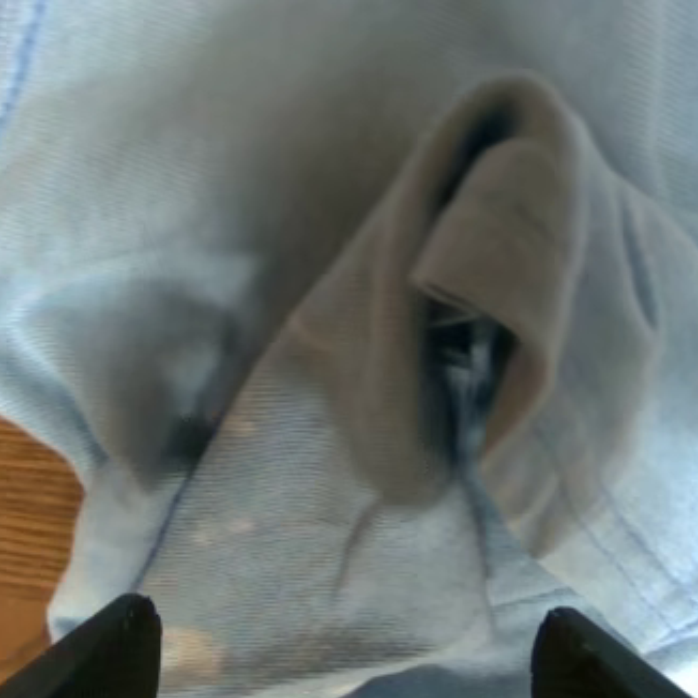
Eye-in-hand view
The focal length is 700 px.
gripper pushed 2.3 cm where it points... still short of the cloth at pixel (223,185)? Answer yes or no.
Yes.
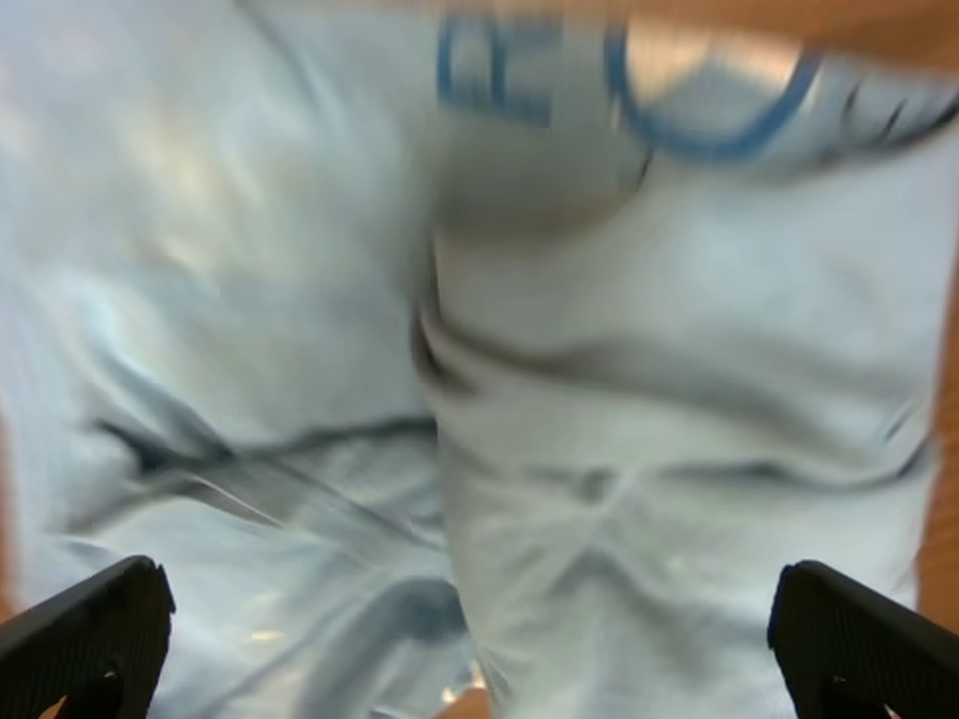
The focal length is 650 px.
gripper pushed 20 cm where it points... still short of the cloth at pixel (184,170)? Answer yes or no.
No.
